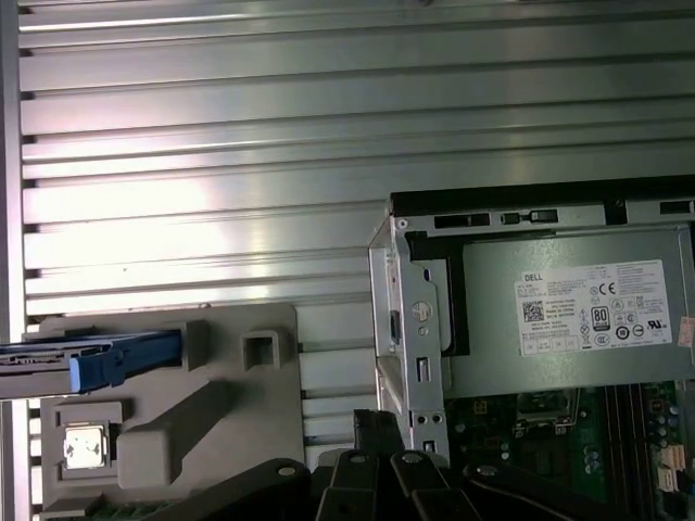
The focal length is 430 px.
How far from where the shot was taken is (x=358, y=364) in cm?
36.8

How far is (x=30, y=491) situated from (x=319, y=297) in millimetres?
292

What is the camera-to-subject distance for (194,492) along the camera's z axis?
34.8 cm

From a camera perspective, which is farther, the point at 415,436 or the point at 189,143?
the point at 189,143

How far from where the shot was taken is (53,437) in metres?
0.350

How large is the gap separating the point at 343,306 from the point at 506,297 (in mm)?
179

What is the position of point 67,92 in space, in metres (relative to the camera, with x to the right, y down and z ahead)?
(-0.250, -0.155, 0.379)

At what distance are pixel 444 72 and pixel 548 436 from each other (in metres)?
0.326

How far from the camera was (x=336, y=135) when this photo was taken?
38.0 cm

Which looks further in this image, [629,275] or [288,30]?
[288,30]

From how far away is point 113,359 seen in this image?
0.231m

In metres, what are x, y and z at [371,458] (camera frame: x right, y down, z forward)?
(0.006, 0.051, 0.113)

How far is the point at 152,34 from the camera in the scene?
383 mm

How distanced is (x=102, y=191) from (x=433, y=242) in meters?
0.312

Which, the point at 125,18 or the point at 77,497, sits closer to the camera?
the point at 77,497

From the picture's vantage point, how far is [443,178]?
1.245 ft

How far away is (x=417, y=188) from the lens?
0.379m

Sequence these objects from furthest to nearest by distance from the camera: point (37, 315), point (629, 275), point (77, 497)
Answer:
point (37, 315), point (77, 497), point (629, 275)

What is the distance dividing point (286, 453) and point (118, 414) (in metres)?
0.139

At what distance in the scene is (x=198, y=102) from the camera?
14.96 inches

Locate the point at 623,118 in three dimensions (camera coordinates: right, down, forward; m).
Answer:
(0.250, -0.134, 0.385)

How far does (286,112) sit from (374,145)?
0.275 ft

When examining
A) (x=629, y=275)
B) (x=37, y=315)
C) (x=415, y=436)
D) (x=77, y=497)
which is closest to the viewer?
(x=415, y=436)
